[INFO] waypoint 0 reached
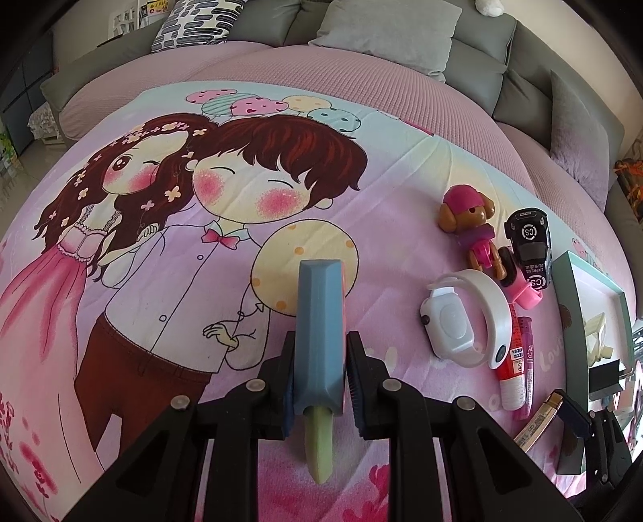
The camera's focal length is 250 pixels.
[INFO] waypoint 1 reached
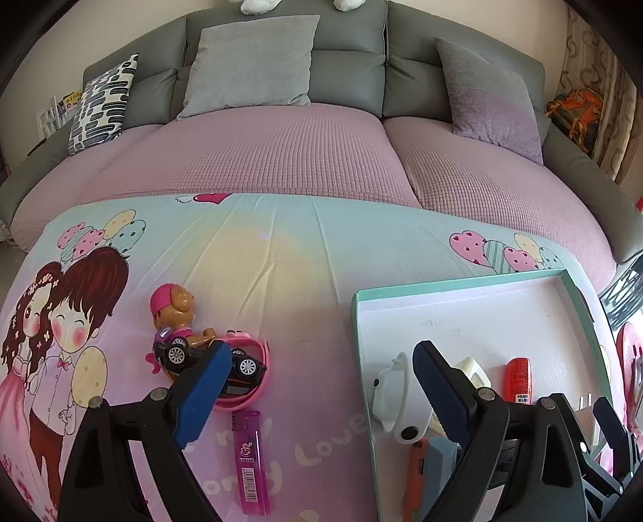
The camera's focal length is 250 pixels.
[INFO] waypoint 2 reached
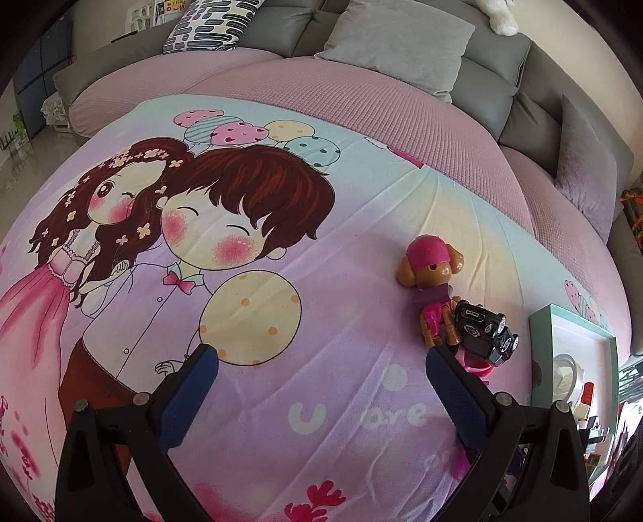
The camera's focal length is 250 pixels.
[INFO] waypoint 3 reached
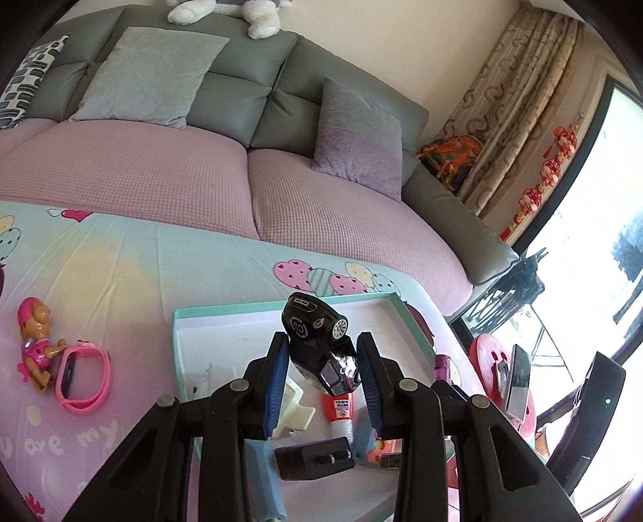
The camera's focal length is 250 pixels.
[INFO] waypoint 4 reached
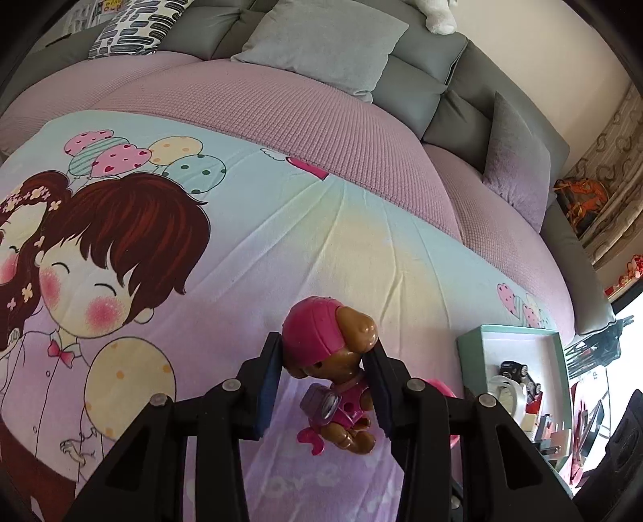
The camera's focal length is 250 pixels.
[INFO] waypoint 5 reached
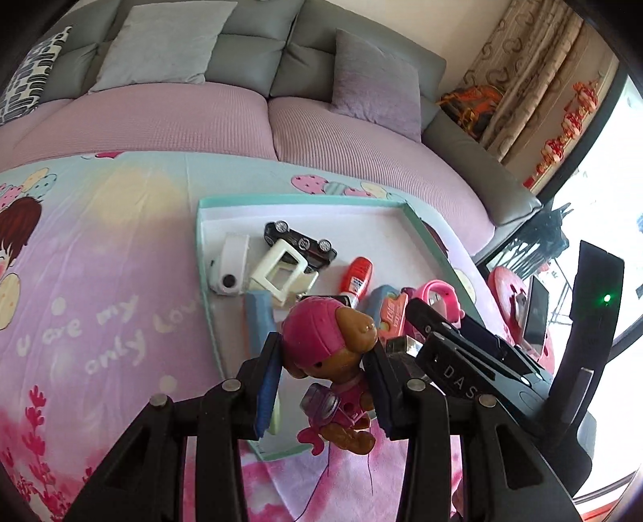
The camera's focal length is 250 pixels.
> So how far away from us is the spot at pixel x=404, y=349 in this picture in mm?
approx. 181 mm
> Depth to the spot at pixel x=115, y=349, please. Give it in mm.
approx. 137 mm
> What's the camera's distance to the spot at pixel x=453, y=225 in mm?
approx. 629 mm
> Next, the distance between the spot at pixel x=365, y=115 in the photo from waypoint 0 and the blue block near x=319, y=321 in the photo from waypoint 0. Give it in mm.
approx. 260 mm
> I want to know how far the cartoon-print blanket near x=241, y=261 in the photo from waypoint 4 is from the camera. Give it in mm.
approx. 160 mm
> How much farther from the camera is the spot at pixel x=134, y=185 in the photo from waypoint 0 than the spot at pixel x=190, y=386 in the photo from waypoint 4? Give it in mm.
36 mm
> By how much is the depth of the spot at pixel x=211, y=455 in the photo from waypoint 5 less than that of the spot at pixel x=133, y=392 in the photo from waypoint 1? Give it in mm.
97 mm
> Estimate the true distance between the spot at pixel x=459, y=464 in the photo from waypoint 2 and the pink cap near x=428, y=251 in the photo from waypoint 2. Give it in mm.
approx. 159 mm
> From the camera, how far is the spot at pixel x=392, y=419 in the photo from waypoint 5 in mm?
approx. 66 mm
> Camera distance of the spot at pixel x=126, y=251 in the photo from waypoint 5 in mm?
approx. 181 mm
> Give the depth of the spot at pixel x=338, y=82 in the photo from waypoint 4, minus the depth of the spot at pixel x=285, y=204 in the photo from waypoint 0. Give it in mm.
333 mm
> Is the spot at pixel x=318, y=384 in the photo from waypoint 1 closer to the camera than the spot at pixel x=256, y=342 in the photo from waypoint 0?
no
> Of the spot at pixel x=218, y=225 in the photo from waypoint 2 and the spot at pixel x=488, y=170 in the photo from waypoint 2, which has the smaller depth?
the spot at pixel x=218, y=225 in the photo from waypoint 2
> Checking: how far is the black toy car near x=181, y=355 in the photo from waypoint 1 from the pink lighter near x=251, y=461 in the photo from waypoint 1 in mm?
approx. 83 mm
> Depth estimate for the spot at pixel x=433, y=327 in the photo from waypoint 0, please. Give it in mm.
approx. 130 mm
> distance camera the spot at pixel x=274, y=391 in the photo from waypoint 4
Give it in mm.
approx. 90 mm
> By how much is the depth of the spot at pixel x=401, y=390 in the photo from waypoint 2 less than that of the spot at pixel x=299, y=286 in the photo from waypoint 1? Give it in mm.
72 mm
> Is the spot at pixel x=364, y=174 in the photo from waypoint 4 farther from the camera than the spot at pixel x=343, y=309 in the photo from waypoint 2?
yes
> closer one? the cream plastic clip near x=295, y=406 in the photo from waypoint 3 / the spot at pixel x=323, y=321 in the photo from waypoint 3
the spot at pixel x=323, y=321 in the photo from waypoint 3
